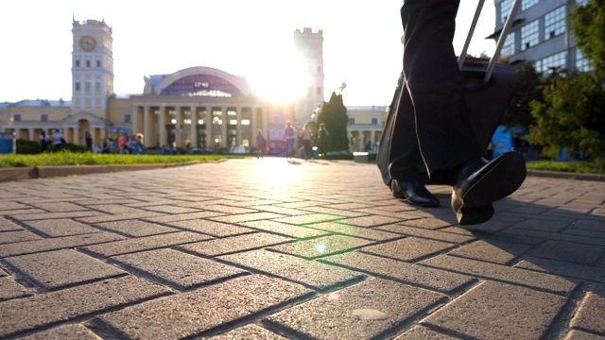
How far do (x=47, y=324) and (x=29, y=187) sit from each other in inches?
207

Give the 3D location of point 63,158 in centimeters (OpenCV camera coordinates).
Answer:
(-510, -25, 960)

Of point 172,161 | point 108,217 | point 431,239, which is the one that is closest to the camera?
point 431,239

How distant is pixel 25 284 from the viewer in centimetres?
150

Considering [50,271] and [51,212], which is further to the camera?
[51,212]

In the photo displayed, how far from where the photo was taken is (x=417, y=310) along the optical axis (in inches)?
51.7

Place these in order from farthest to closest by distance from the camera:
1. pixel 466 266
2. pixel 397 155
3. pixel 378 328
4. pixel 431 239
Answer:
pixel 397 155, pixel 431 239, pixel 466 266, pixel 378 328

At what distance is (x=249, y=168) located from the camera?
1377 cm

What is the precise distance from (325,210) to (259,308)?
228 centimetres

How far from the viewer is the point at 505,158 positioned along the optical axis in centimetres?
196

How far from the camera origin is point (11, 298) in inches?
53.6

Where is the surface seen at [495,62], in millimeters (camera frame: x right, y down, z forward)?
(1166, -647, 2709)

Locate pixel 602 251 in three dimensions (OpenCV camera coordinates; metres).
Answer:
(1.44, 0.39, 2.15)

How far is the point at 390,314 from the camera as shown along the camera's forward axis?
127cm

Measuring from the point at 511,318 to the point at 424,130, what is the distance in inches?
53.4

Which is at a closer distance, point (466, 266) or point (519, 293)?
point (519, 293)

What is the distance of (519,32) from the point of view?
3803 cm

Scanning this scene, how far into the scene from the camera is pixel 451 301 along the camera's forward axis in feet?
4.57

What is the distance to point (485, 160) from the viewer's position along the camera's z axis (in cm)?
227

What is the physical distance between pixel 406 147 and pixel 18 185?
5.05 meters

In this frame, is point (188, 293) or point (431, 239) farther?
point (431, 239)

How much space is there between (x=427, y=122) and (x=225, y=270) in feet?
4.51

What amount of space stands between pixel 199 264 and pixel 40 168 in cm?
692
